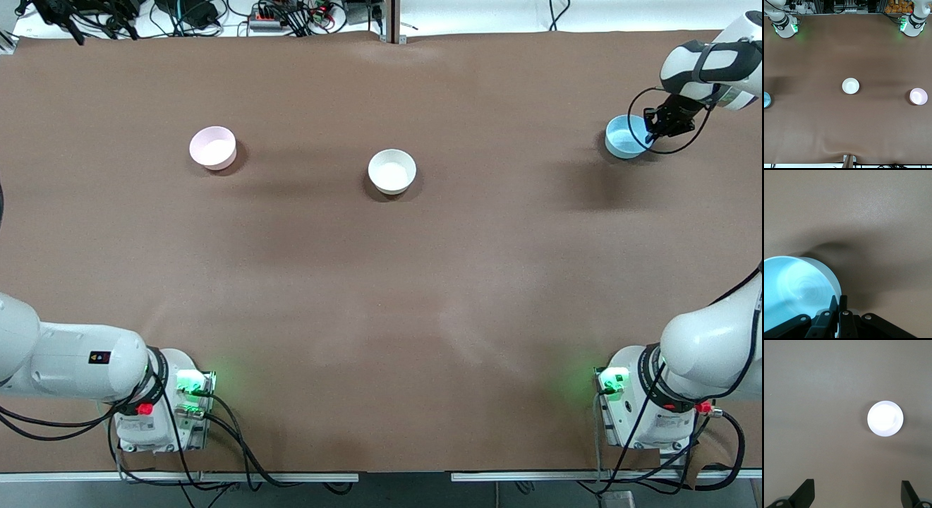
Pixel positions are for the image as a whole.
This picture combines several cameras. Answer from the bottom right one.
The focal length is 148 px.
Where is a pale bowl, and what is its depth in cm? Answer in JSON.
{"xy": [885, 419], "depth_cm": 52.2}
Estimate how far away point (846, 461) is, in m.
0.584
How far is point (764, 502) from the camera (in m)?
0.646
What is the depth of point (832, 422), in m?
0.556
